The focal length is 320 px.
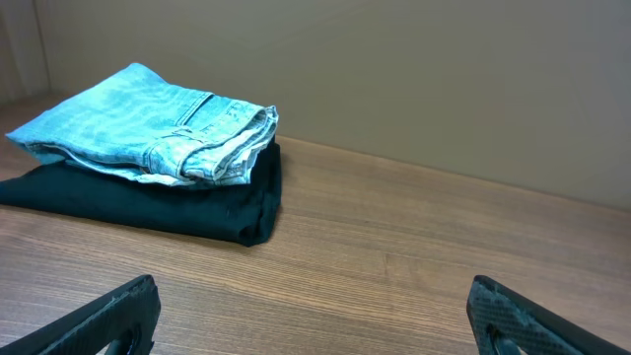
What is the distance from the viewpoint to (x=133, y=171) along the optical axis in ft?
1.116

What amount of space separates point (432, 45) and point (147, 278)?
1.812 feet

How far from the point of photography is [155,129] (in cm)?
37.5

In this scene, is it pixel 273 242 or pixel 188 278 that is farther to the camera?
pixel 273 242

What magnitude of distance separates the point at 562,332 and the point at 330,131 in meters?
0.569

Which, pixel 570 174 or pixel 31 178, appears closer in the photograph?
pixel 31 178

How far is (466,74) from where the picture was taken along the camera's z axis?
540mm

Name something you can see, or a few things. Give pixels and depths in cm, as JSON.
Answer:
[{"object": "folded black garment", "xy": [198, 211], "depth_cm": 33.3}]

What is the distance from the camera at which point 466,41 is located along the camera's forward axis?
51.4 centimetres

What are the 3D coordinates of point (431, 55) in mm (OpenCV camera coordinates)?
(193, -204, 531)

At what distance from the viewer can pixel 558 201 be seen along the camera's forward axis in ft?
2.032

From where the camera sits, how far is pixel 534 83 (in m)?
0.537

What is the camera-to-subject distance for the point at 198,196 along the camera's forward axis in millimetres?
344

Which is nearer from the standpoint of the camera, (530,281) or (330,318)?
(330,318)

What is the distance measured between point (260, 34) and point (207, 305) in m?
0.442

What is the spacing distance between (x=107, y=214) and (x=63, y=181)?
0.065 m

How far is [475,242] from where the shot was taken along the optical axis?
1.457ft

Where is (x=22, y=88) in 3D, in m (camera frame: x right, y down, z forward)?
(-0.532, -0.163, 0.574)
